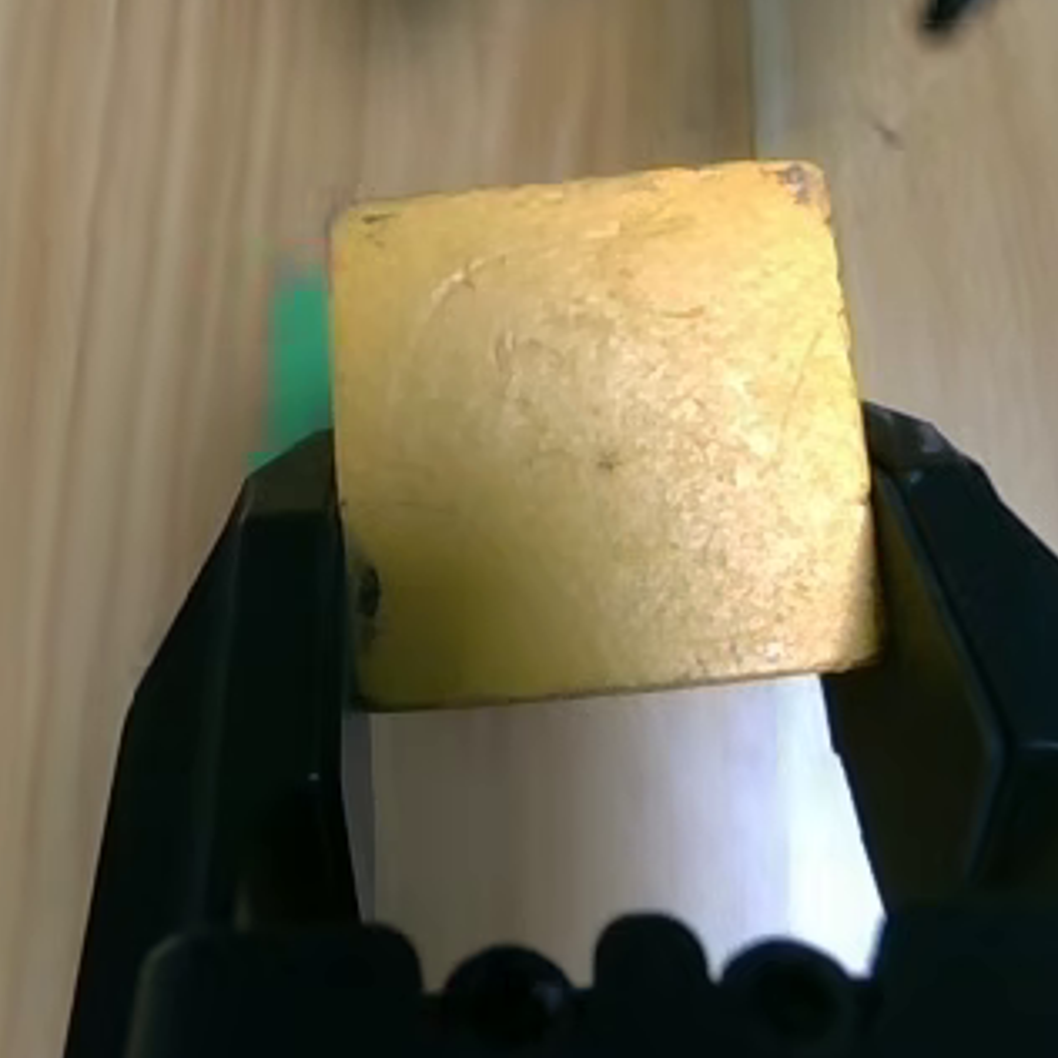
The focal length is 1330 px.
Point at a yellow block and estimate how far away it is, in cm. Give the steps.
Pixel: (607, 467)
Edge pixels: (336, 462), (859, 409)
Span in the image = sqrt((859 - 336)**2 + (462 - 409)**2) = 526 px
Physical span ~ 4.1 cm
Depth = focal length * physical span / span in the image = 1330 * 4.1 / 526 = 10.4 cm
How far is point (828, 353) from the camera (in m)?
0.103
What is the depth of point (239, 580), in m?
0.099
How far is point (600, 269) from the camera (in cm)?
10.5
